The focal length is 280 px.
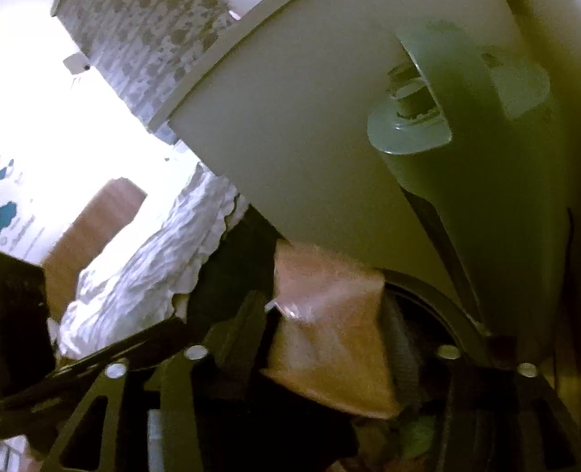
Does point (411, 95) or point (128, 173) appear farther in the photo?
point (128, 173)

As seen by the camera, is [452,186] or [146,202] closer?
[452,186]

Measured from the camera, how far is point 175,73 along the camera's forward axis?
1.57m

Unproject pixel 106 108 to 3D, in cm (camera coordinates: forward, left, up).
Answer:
(194.3, 169.3, 111.2)

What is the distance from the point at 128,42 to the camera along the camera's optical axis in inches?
56.17

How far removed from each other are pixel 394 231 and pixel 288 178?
218 millimetres

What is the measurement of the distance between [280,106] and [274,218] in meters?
0.25

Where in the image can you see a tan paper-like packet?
[335, 337]

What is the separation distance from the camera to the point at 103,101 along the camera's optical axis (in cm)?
188.3

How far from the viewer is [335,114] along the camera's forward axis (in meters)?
0.36

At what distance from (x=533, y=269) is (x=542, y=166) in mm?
117

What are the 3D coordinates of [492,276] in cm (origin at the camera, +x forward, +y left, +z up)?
(22.0, -19.4, -4.1)

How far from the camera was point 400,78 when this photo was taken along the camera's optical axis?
0.779 ft

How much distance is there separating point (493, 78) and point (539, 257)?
0.17 m

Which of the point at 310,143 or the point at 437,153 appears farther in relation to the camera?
the point at 310,143

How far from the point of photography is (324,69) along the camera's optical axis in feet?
1.05

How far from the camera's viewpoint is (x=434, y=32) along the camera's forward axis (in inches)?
4.94

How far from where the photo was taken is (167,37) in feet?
4.50
